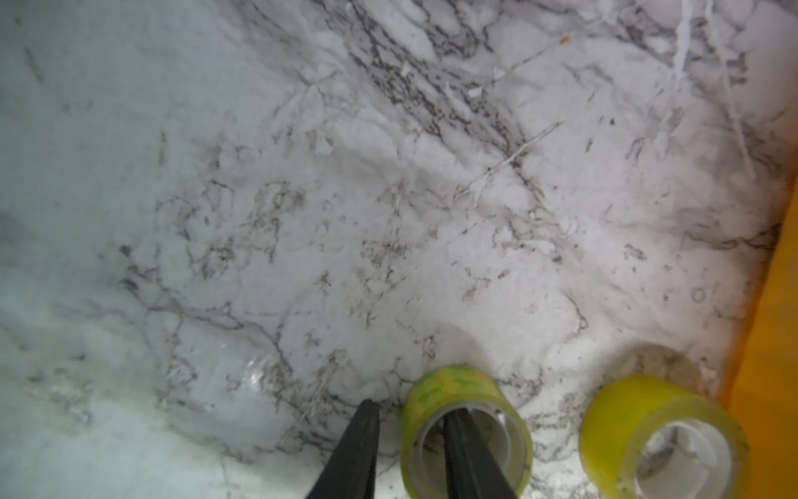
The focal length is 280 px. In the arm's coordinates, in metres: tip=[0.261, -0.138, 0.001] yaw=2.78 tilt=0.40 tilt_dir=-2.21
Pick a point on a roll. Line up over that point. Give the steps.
Roll: at (663, 445)
Going straight down, the gripper lands at: (407, 412)
Error right in the picture ≈ 0.087 m
Error up in the picture ≈ -0.012 m
Picture right, in the arm's axes = (cos(yaw), sin(yaw)) = (cos(2.78), sin(2.78)) = (-0.935, 0.354)
Picture up, in the arm's axes = (-sin(yaw), cos(yaw)) = (-0.354, -0.935)
Move = error right · picture right + error up · picture up = 0.087 · (-0.935, 0.354) + (-0.012) · (-0.354, -0.935) = (-0.077, 0.042) m
Goal = tip + move = (0.261, -0.138) + (-0.077, 0.042) = (0.184, -0.096) m
Distance to move = √((-0.077)² + 0.042²) = 0.088 m
Lined up before moving (within 0.02 m)? 0.088 ≥ 0.02, so no
